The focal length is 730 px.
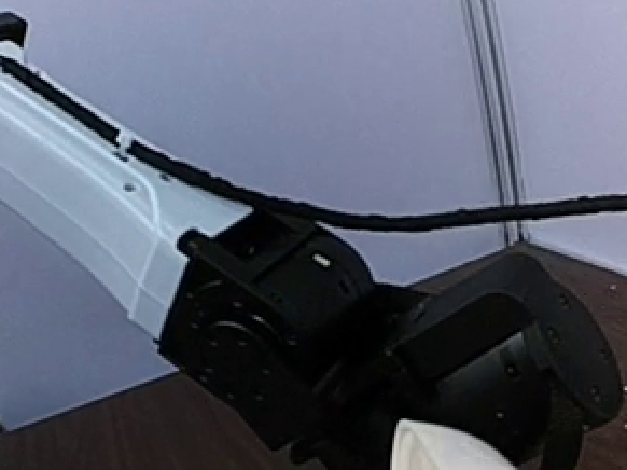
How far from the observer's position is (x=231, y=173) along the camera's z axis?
83.6 cm

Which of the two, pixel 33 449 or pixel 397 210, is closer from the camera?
pixel 33 449

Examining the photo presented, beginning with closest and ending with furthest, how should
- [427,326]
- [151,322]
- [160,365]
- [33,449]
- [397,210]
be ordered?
[427,326], [151,322], [33,449], [160,365], [397,210]

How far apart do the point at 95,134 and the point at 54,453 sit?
0.463 meters

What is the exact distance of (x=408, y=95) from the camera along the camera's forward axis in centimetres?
91.0

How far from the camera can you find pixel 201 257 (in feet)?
0.867

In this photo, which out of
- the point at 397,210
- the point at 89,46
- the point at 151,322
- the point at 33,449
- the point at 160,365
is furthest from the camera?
the point at 397,210

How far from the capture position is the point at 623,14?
27.61 inches

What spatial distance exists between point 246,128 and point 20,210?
20.89 inches

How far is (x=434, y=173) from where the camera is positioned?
94.6 cm

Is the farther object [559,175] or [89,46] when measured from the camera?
[559,175]

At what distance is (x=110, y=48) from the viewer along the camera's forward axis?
0.752m

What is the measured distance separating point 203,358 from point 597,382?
148 millimetres

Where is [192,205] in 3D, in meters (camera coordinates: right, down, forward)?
(-0.048, -0.012, 0.289)

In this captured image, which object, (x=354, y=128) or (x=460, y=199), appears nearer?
(x=354, y=128)

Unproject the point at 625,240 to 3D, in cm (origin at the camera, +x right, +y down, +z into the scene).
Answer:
(36.3, 0.2, 79.9)

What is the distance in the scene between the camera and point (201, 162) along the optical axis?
32.24 inches

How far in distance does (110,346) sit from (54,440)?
0.156 m

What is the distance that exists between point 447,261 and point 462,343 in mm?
725

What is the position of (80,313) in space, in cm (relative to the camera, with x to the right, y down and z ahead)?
(-26.3, 8.7, 79.6)

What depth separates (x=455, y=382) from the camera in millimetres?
252

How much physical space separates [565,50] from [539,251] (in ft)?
0.867

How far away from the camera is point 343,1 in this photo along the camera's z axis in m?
0.851
